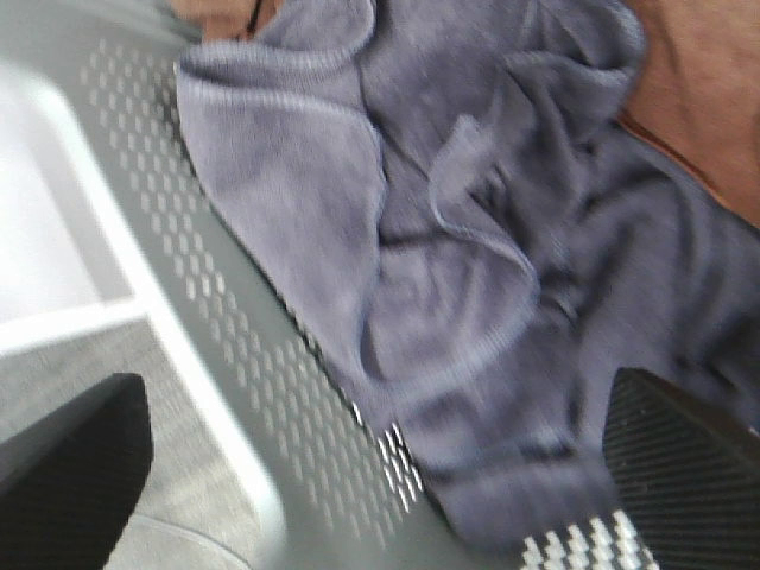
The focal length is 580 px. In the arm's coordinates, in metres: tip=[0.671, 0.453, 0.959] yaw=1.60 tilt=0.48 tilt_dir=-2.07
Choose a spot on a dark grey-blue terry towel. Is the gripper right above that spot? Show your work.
Dark grey-blue terry towel: at (420, 163)
Spot straight below the gripper: (517, 289)
Error right in the picture ~ -0.053 m
Error up in the picture ~ 0.059 m
Picture right, in the arm's axes = (cos(yaw), sin(yaw)) = (cos(1.60), sin(1.60)) = (-0.029, 1.000)
Picture up, in the arm's axes = (-sin(yaw), cos(yaw)) = (-1.000, -0.029)
Move = error right * picture right + error up * picture up = -0.053 * (-0.029, 1.000) + 0.059 * (-1.000, -0.029) = (-0.057, -0.055) m
New position = tip + move = (0.671, 0.453) + (-0.057, -0.055) = (0.614, 0.398) m
Distance to move = sqrt((-0.057)**2 + (-0.055)**2) = 0.079 m
Lined up (within 0.02 m)? 0.079 >= 0.02, so no
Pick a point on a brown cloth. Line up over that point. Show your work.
Brown cloth: at (695, 100)
Spot straight below the gripper: (517, 289)
Error right in the picture ~ 0.066 m
Error up in the picture ~ 0.083 m
Picture right, in the arm's axes = (cos(yaw), sin(yaw)) = (cos(1.60), sin(1.60)) = (-0.029, 1.000)
Picture up, in the arm's axes = (-sin(yaw), cos(yaw)) = (-1.000, -0.029)
Move = error right * picture right + error up * picture up = 0.066 * (-0.029, 1.000) + 0.083 * (-1.000, -0.029) = (-0.085, 0.064) m
New position = tip + move = (0.671, 0.453) + (-0.085, 0.064) = (0.586, 0.517) m
Distance to move = sqrt((-0.085)**2 + 0.064**2) = 0.106 m
Lined up before the move (within 0.02 m)? 0.106 >= 0.02, so no
